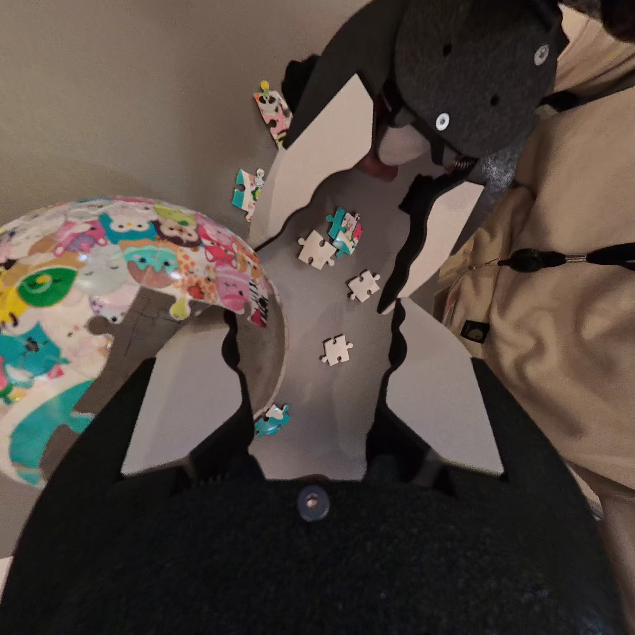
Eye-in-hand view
How far does the spot at (156, 581) lie from the point of view of this shot?
A: 2.5 centimeters
B: 1.6 centimeters
C: 4.0 centimeters
D: 6.4 centimeters

C: 4.0 centimeters

Does the gap between the lens and the spot at (616, 167) exceed 9 centimeters?
A: No
B: Yes

B: Yes

Please tell me the depth of the spot at (540, 134) as seen from the camera.
A: 30.2 centimeters
B: 15.1 centimeters
C: 10.7 centimeters
D: 21.4 centimeters

A: 30.2 centimeters

I'd like to know the distance between the spot at (69, 229) and the spot at (616, 167).
A: 21.9 centimeters
B: 37.7 centimeters

B: 37.7 centimeters

